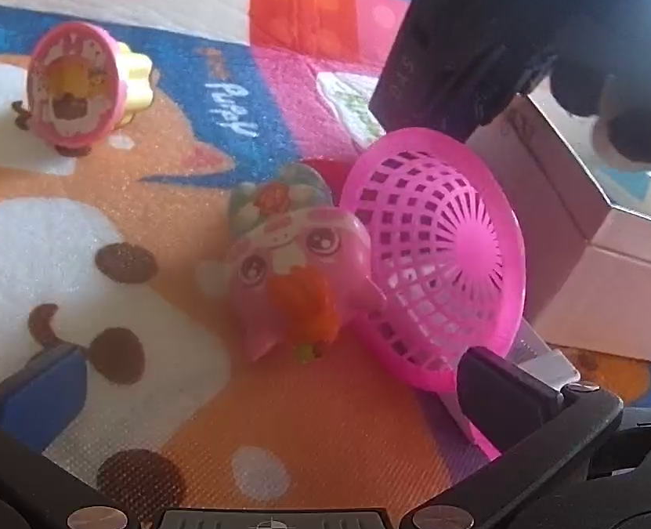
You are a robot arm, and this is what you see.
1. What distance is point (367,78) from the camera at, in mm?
434 mm
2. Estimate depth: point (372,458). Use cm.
17.3 cm
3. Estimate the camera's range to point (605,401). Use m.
0.094 m
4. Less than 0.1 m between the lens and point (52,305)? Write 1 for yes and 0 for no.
0
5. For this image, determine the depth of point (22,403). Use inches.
4.0 in
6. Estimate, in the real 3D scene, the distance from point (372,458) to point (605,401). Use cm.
9.3 cm
